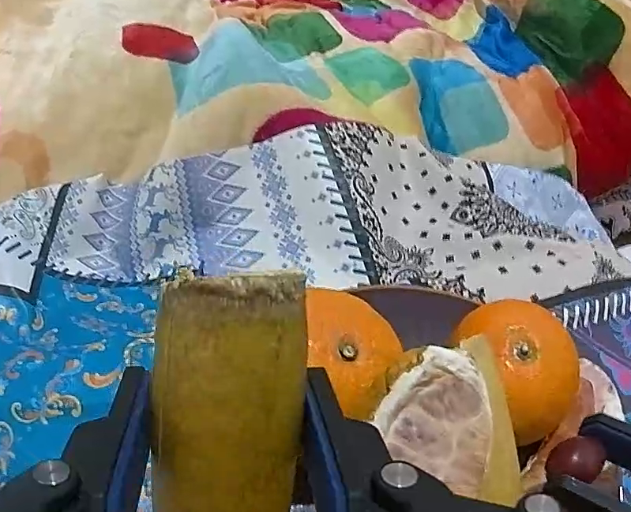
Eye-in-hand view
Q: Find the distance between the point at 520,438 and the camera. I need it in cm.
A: 17 centimetres
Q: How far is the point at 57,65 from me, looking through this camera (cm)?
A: 39 centimetres
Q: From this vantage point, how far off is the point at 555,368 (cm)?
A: 17 centimetres
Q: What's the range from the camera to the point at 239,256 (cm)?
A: 34 centimetres
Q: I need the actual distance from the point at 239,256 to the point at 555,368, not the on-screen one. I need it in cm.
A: 23 centimetres
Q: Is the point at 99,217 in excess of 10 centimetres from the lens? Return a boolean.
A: True
